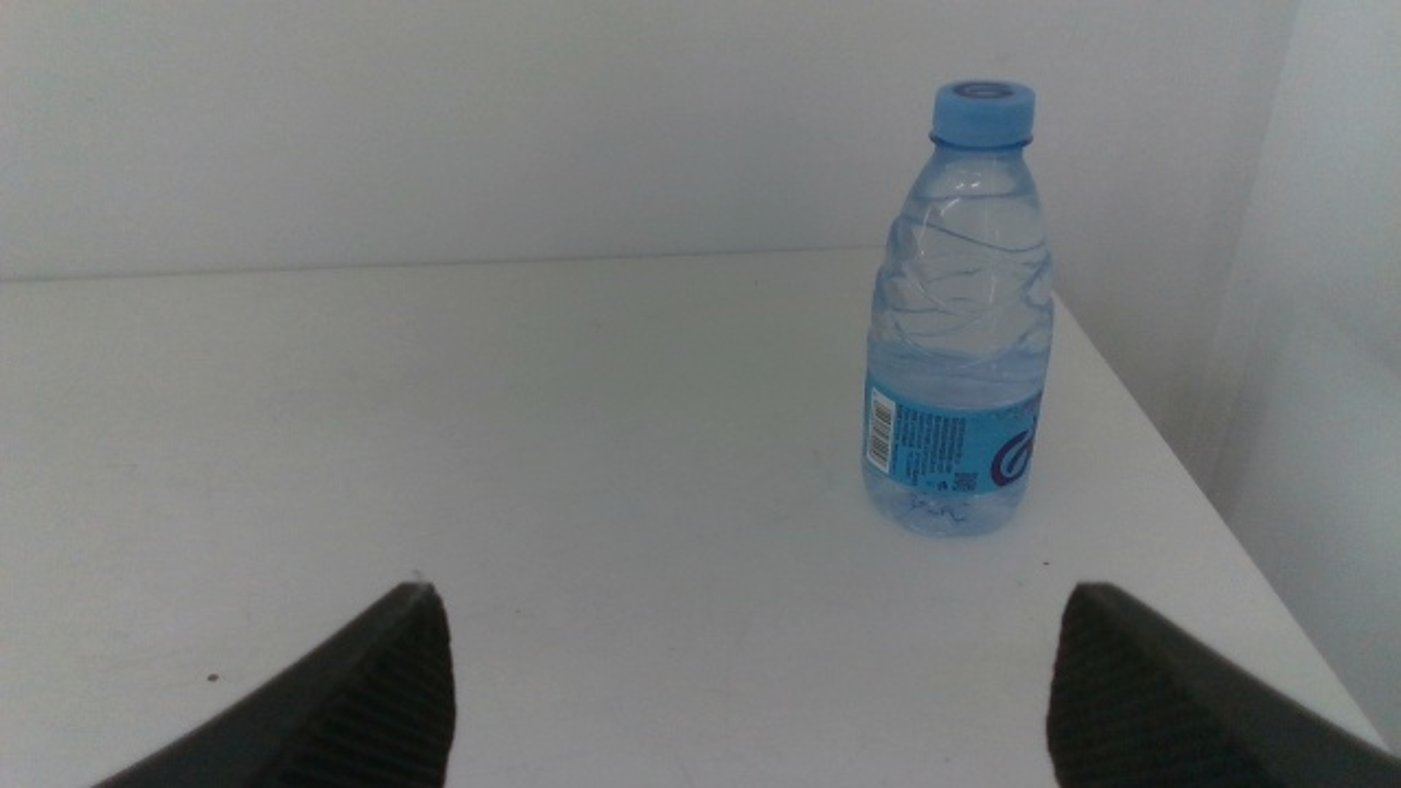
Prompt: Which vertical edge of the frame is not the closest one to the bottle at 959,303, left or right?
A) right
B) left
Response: B

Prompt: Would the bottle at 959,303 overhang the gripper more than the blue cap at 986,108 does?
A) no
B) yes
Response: B

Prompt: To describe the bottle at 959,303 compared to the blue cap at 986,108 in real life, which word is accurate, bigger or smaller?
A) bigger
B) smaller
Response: A

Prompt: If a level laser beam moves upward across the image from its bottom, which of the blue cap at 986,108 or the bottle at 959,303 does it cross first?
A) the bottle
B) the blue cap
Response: A

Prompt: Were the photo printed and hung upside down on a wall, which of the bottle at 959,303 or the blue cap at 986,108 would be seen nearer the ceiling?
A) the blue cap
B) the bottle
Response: B

